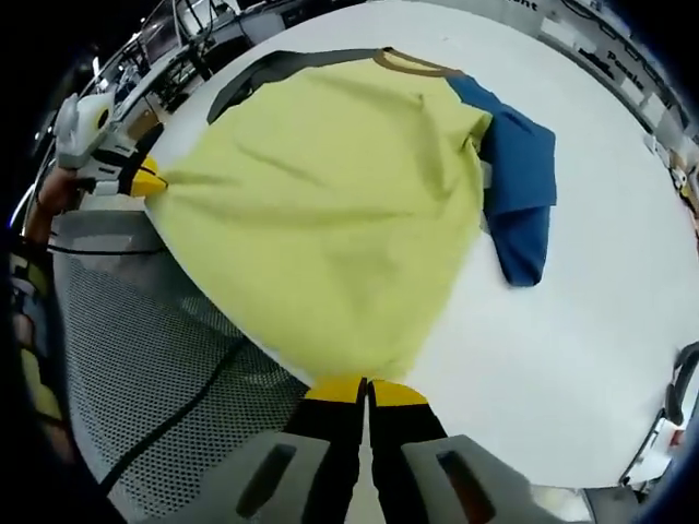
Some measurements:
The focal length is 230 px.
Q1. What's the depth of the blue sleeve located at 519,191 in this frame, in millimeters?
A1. 138 mm.

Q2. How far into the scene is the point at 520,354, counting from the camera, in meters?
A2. 0.139 m.

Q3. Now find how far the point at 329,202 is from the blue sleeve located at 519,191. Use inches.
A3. 5.9 in.

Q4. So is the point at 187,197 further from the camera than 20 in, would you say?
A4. Nope.

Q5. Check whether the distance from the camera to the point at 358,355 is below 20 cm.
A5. Yep.

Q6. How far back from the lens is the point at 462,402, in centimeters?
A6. 13.7 cm.

